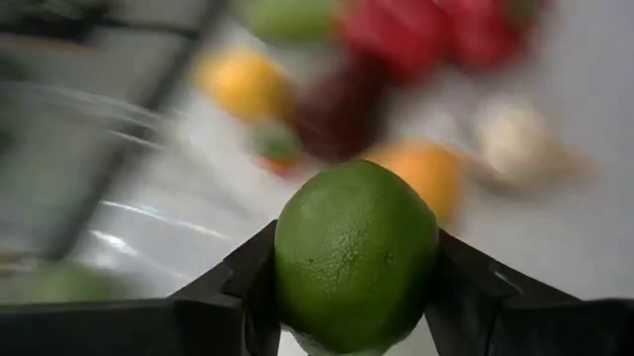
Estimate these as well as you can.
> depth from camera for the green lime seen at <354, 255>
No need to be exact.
7 cm
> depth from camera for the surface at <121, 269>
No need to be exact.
26 cm
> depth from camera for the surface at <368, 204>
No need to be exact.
8 cm
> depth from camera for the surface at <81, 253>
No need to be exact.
28 cm
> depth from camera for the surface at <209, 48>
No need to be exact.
35 cm
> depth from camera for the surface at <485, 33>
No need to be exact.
20 cm
